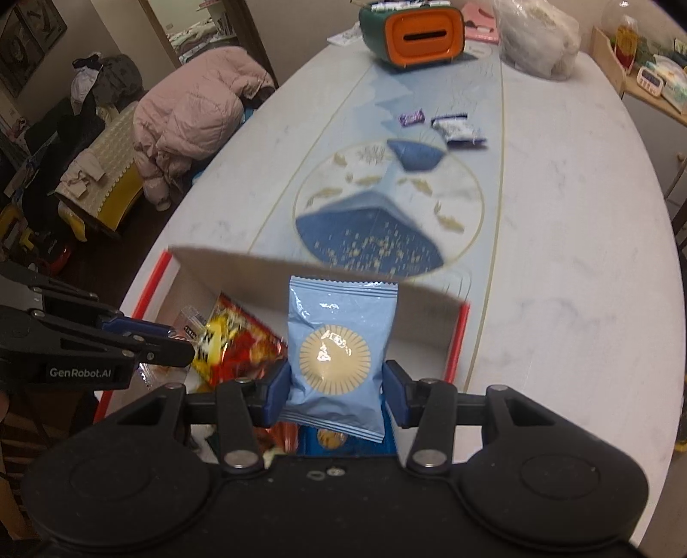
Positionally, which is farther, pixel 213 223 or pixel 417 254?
pixel 213 223

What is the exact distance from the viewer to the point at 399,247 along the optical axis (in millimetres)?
360

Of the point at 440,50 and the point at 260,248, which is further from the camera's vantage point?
the point at 440,50

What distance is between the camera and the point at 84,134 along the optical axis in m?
1.22

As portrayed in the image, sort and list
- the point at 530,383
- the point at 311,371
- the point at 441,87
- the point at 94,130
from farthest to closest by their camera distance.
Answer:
the point at 94,130
the point at 441,87
the point at 530,383
the point at 311,371

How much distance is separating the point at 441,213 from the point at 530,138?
23.6 centimetres

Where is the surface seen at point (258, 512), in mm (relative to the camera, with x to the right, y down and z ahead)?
(-13, 37, 43)

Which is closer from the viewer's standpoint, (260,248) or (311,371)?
(311,371)

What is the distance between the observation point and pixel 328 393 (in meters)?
0.14

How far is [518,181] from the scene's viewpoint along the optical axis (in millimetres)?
368

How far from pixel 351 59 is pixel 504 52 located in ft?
1.23

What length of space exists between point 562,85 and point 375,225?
1.943 ft

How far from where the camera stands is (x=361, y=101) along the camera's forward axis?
1.698ft

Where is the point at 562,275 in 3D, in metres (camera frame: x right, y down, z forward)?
(0.256, -0.020, 0.298)

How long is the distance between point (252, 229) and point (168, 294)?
16.4 cm

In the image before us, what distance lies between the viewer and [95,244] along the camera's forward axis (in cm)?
164.9

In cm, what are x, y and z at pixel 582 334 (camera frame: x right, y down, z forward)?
(26.1, 4.5, 26.5)

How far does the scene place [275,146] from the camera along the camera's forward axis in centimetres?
49.9

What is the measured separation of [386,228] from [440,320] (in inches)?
6.58

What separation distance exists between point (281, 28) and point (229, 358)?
1.32 meters

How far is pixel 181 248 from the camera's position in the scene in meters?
0.28

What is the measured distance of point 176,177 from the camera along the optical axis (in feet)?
3.43

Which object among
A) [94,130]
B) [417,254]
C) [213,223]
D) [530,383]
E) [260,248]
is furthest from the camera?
[94,130]
